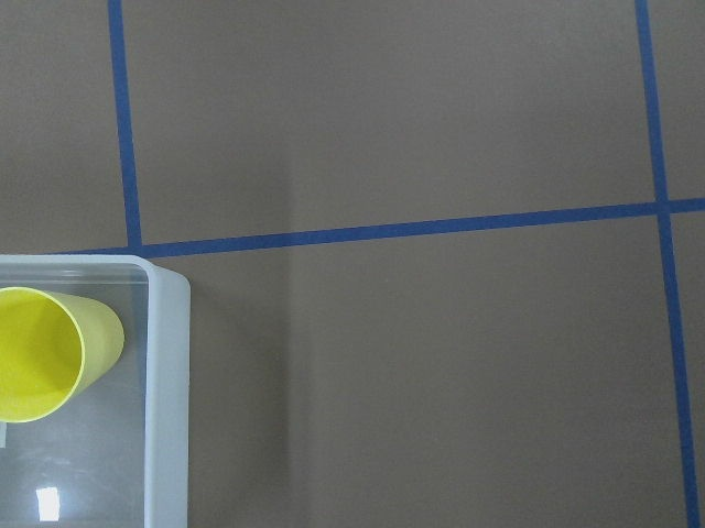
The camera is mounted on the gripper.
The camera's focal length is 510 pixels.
Input: How far is the cup from me, looking through this camera (millimetres)?
Output: 345
Input: Tell me if pixel (674, 508) is nearer to the camera than 250 millimeters.
Output: No.
